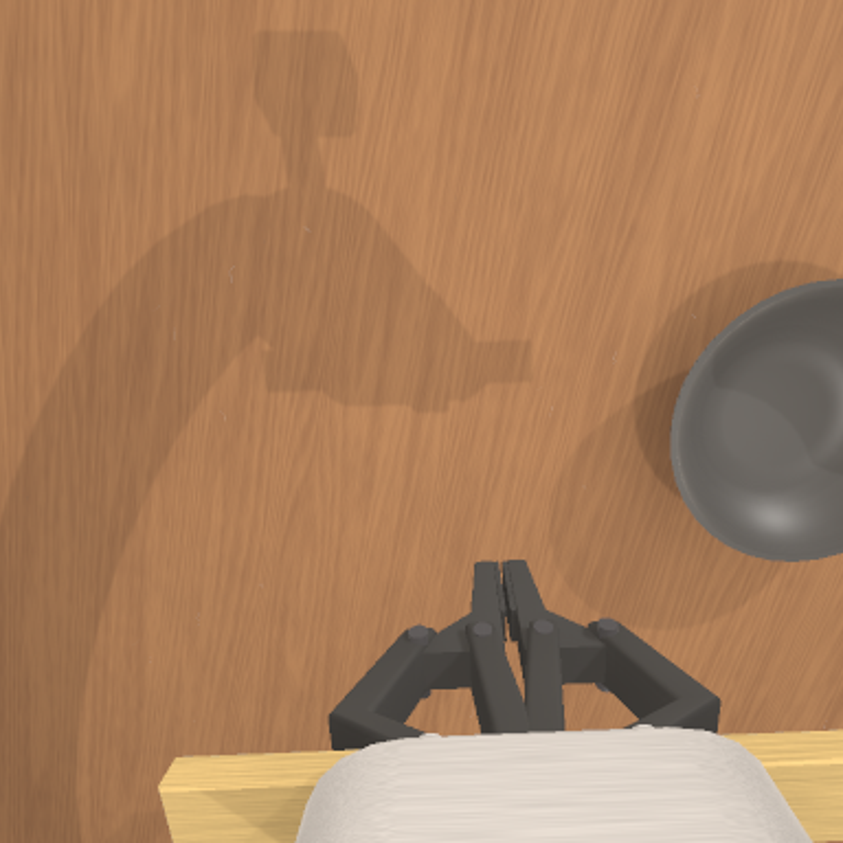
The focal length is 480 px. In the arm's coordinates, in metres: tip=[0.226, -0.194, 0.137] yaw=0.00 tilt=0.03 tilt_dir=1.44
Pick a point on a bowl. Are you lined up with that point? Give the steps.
Bowl: at (815, 420)
Going straight down, the gripper lands at: (481, 460)
Offset right in the picture ~ 0.175 m
Offset up in the picture ~ 0.017 m
Picture right, in the arm's axes = (cos(yaw), sin(yaw)) = (cos(0.00), sin(0.00)) = (1.000, 0.000)
Picture up, in the arm's axes = (-sin(yaw), cos(yaw)) = (0.000, 1.000)
Move = offset right * picture right + offset up * picture up = 0.175 * (1.000, 0.000) + 0.017 * (0.000, 1.000) = (0.175, 0.017) m
Goal = tip + move = (0.226, -0.194) + (0.175, 0.017) = (0.401, -0.177) m
Distance to move = sqrt(0.175**2 + 0.017**2) = 0.176 m
Lined up (within 0.02 m)? 0.176 >= 0.02, so no
